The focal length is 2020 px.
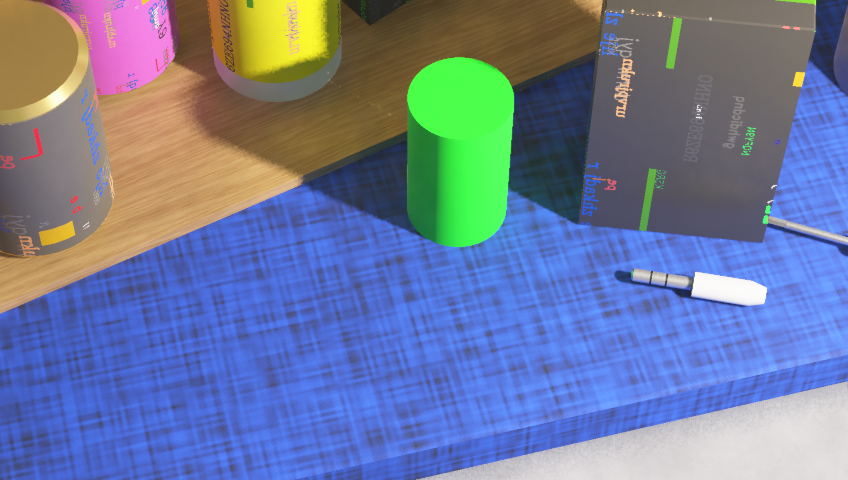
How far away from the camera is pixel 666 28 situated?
876 mm

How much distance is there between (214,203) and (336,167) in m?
0.065

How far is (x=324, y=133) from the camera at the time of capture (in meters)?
1.023

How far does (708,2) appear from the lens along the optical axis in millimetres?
875

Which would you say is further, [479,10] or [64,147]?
[479,10]

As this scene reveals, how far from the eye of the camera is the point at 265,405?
0.937m

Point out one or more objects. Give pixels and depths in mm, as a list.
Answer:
- plug [707,286]: 965 mm
- box [693,113]: 920 mm

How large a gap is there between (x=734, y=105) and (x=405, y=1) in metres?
0.230

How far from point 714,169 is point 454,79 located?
130 mm

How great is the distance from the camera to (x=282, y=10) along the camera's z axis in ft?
3.214

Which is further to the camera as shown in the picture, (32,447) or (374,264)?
(374,264)

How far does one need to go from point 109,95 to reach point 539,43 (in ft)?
0.739

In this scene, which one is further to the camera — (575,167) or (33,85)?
(575,167)

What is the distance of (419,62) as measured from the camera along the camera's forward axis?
1.052 metres

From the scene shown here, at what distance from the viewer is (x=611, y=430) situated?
37.72 inches

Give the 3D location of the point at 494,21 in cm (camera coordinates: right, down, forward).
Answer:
(3.7, -11.6, 106.9)

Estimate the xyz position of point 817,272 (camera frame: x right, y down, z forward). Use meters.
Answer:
(0.192, 0.016, 0.984)

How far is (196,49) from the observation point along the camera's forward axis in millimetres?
1055
